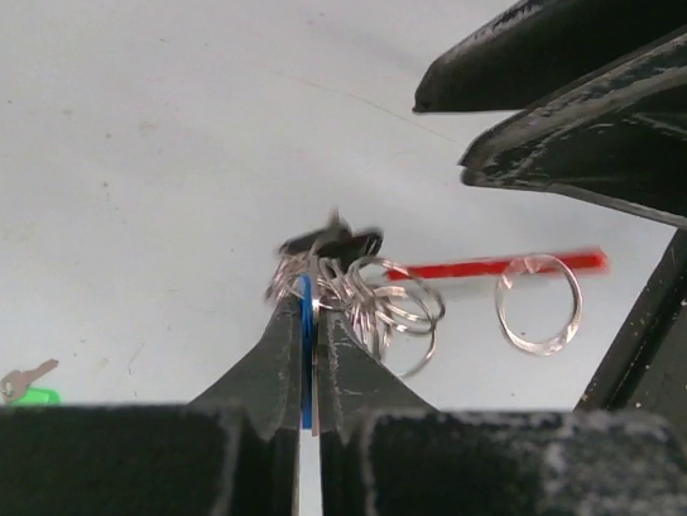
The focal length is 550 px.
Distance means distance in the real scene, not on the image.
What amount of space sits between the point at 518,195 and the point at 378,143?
0.12m

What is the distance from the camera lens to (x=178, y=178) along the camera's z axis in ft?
1.56

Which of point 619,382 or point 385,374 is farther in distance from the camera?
point 619,382

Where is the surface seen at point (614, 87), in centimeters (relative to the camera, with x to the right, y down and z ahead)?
(5.5, -3.5, 11.2)

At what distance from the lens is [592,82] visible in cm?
11.3

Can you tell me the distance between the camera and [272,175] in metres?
0.47

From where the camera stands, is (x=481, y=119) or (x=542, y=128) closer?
(x=542, y=128)

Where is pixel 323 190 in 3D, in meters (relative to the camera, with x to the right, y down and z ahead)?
(-0.017, -0.057, 0.460)

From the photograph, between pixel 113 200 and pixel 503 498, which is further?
pixel 113 200

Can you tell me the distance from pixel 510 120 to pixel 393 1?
421 millimetres

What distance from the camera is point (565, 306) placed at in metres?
0.42

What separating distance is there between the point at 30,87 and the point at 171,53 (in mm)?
144

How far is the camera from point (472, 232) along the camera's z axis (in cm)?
44.2

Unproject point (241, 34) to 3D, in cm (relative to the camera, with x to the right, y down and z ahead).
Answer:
(-9.5, -20.8, 49.6)

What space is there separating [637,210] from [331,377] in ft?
0.33

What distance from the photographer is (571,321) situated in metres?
0.42

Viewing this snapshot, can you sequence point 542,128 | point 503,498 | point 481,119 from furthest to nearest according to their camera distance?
point 481,119 > point 542,128 > point 503,498

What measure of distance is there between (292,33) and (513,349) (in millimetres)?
334

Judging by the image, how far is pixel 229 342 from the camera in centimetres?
44.4

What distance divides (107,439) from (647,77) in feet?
0.39

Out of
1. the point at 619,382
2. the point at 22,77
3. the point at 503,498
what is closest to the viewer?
the point at 503,498

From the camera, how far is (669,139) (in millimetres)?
130

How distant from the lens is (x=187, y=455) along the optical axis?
0.106 feet
